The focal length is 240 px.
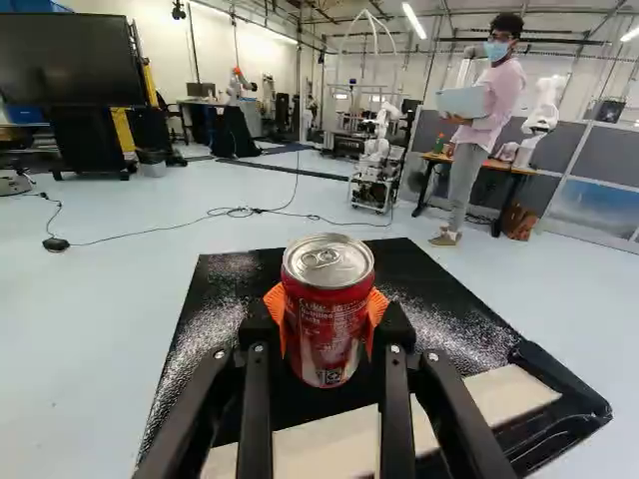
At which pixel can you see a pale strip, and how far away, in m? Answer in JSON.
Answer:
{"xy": [499, 400], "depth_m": 0.258}

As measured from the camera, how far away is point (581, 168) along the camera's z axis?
2463 millimetres

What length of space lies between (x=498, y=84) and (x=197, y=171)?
4.112m

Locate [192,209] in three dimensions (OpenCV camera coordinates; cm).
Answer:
(-149.7, -45.9, 262.3)

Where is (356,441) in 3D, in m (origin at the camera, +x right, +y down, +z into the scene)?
(0.027, 0.177, 0.220)

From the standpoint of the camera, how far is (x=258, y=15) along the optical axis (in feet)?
18.715

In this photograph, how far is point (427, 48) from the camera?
610.8 centimetres

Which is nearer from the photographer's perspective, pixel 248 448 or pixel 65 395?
pixel 248 448

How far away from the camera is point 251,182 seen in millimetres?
3656

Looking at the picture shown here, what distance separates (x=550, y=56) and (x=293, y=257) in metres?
8.479

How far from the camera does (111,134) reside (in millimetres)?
3087

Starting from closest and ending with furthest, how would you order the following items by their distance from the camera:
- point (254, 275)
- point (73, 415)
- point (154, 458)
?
point (154, 458), point (254, 275), point (73, 415)

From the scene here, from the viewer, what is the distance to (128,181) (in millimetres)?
3279

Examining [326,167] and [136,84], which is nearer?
[136,84]

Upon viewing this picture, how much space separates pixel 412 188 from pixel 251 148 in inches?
144.81

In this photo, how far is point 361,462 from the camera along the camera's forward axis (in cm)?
20.7

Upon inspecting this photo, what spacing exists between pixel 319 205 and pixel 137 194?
2226mm

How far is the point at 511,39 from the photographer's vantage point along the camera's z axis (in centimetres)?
154.9

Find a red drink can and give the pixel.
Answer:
(328,323)
